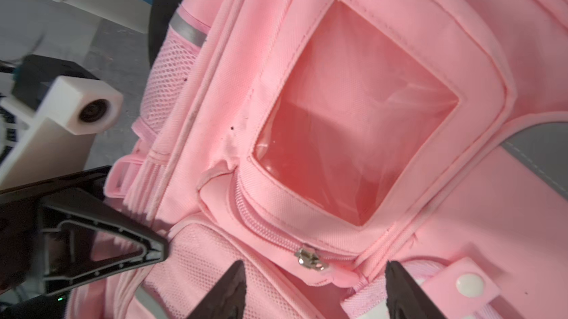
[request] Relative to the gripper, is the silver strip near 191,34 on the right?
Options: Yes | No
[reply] No
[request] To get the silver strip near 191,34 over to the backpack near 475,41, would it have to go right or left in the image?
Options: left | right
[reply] right
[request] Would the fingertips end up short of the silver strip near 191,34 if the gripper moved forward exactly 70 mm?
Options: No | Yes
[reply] Yes
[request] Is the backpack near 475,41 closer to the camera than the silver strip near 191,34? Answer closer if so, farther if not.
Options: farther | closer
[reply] closer
